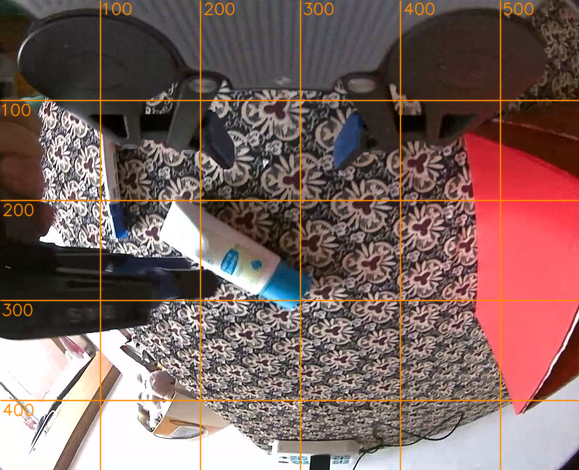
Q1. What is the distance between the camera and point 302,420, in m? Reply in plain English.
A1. Approximately 0.343 meters.

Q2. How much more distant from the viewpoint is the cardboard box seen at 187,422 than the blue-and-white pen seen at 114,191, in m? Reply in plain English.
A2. Depth difference is 0.255 meters.

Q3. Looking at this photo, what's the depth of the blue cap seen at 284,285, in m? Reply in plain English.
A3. About 0.197 meters.

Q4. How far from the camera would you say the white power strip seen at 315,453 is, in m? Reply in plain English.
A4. Close to 0.356 meters.

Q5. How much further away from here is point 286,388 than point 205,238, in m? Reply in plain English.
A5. 0.113 meters behind.

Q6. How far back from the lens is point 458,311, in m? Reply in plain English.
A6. Around 0.215 meters.

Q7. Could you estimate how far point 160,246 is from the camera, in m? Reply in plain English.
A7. Approximately 0.222 meters.

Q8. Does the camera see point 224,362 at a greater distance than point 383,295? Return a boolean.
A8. true

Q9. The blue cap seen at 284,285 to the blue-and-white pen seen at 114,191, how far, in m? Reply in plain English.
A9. It's about 0.159 meters.

